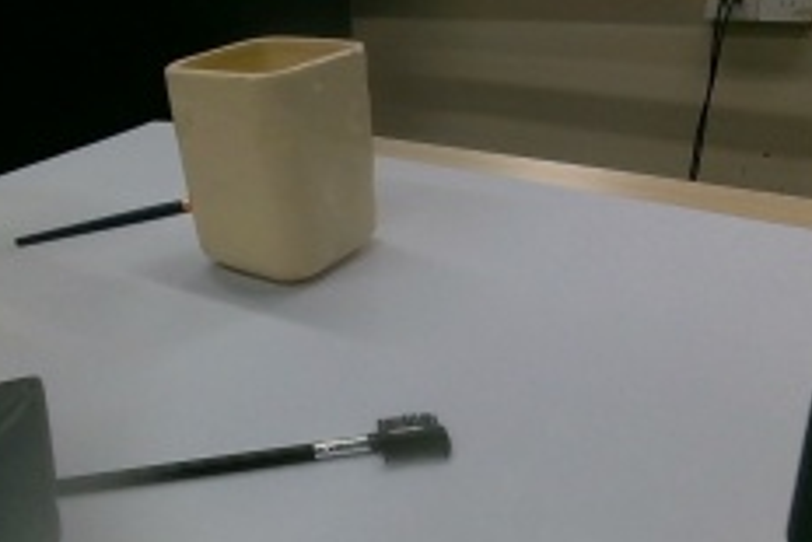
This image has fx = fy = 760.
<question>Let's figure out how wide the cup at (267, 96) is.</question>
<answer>Approximately 9.7 centimeters.</answer>
